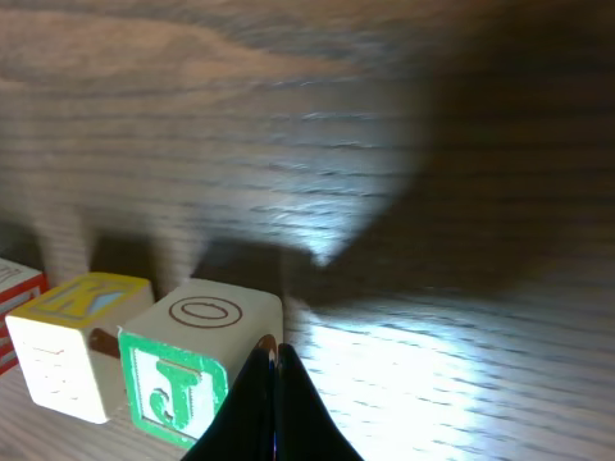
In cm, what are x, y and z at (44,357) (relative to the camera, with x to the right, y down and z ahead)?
(-7.2, 3.5, 10.6)

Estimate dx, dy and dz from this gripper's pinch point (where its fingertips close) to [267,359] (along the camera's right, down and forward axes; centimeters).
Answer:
(0.1, -0.8, -0.9)

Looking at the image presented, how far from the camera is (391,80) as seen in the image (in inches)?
3.27

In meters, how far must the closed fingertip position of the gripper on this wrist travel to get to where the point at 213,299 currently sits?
0.024

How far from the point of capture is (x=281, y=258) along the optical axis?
0.345ft

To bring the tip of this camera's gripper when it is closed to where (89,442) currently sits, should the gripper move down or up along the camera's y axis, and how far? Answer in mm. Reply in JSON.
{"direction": "down", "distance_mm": 57}

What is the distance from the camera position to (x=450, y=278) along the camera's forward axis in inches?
3.64

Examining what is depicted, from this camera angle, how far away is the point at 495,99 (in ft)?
0.258

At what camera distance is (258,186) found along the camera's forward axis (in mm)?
101

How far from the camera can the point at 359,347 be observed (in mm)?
106

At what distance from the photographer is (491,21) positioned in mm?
75

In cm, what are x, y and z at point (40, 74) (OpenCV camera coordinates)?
(-7.8, -4.6, 11.3)

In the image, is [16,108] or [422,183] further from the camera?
[16,108]

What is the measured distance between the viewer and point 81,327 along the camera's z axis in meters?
0.100

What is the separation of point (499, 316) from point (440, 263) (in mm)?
16

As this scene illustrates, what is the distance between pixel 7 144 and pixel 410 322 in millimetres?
136

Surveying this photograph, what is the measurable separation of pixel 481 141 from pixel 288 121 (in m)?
0.039

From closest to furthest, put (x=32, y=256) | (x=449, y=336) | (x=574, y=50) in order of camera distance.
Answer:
(x=574, y=50), (x=449, y=336), (x=32, y=256)

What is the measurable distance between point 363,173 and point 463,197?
0.021 meters

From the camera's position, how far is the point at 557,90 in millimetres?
75

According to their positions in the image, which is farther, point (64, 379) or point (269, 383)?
point (64, 379)

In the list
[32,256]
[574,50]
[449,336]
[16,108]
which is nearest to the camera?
[574,50]

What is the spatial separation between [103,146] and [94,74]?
19 mm

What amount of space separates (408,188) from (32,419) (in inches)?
7.91

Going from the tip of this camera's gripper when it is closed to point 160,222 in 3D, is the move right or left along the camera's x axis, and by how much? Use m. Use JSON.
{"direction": "left", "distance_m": 0.032}

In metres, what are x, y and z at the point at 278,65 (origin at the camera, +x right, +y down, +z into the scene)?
(-0.006, -0.036, 0.090)

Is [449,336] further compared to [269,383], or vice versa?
[449,336]
